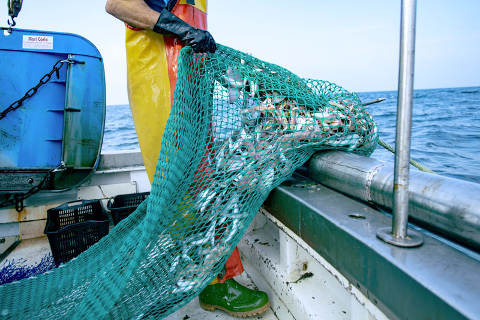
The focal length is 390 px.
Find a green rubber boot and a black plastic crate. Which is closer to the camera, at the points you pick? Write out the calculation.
Green rubber boot: pixel (234, 299), depth: about 149.7 cm
Black plastic crate: pixel (75, 228), depth: about 206.9 cm
Depths: 149.7 < 206.9
Answer: green rubber boot
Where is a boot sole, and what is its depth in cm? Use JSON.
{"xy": [236, 313], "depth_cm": 146.5}
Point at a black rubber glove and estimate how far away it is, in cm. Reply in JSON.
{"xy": [185, 32], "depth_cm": 150.7}
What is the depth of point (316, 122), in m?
1.35
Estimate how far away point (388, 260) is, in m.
0.88
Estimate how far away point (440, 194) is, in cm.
96.9
